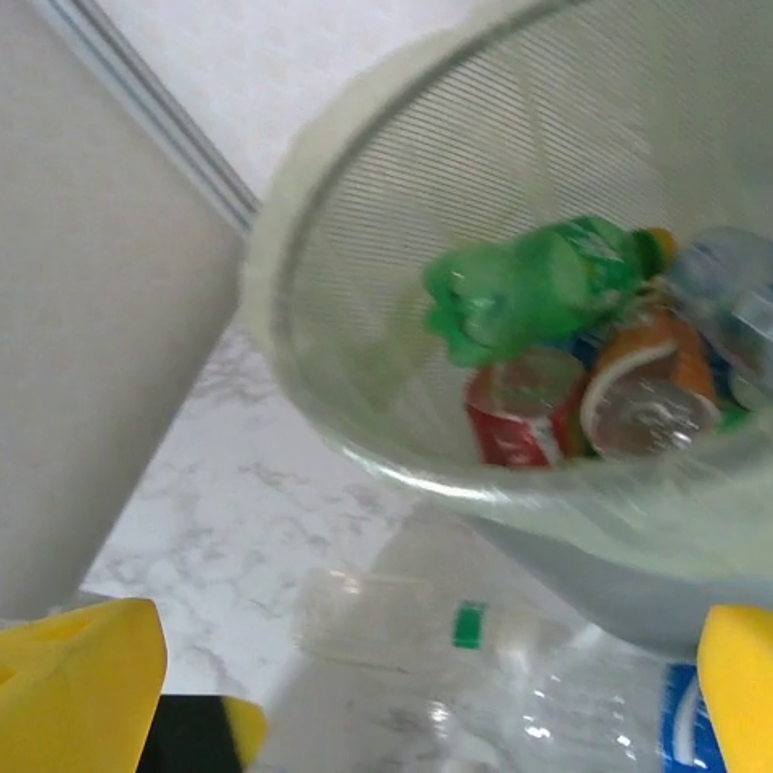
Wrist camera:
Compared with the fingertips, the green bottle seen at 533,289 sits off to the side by 4.9 centimeters to the right.
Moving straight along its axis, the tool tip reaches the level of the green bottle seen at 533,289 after 23.9 centimeters.
